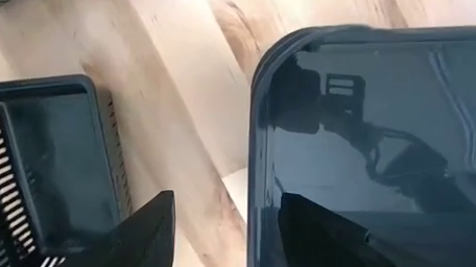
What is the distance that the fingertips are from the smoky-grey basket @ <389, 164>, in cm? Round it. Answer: ~14 centimetres
